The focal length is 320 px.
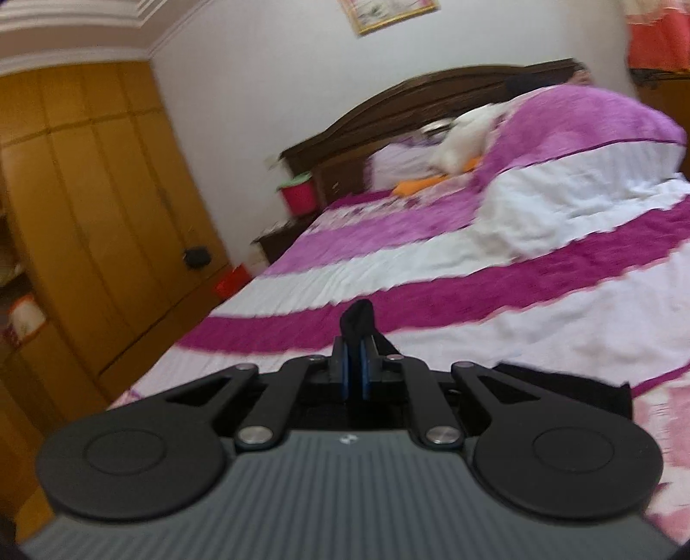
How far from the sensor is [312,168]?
7.215ft

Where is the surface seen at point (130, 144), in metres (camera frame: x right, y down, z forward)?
(-1.722, -0.954, 1.951)

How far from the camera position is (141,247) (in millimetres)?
1961

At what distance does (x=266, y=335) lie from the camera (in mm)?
747

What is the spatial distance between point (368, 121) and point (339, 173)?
404 mm

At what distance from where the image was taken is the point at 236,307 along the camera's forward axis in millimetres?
1022

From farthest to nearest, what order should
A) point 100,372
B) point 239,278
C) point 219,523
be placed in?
1. point 239,278
2. point 100,372
3. point 219,523

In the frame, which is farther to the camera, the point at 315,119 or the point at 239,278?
the point at 239,278

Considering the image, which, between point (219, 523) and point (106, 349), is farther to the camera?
point (106, 349)

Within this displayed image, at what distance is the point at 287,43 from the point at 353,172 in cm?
110.6

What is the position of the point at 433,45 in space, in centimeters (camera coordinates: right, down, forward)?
(53.7, -141.6, 165.1)

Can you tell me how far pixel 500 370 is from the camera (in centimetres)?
34.7

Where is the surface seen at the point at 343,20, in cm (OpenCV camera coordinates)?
(-4.1, -166.1, 171.0)

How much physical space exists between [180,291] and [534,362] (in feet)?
7.974

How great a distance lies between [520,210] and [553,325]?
344 mm

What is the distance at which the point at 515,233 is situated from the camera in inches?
23.87

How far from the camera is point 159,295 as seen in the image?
6.683 feet

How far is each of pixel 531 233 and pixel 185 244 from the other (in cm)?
246.6

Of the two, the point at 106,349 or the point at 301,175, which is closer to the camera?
the point at 106,349

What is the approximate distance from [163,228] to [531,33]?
2990mm

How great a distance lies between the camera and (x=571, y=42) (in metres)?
1.323

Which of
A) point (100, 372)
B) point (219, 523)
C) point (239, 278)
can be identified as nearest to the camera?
point (219, 523)

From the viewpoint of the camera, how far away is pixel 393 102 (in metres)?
1.867
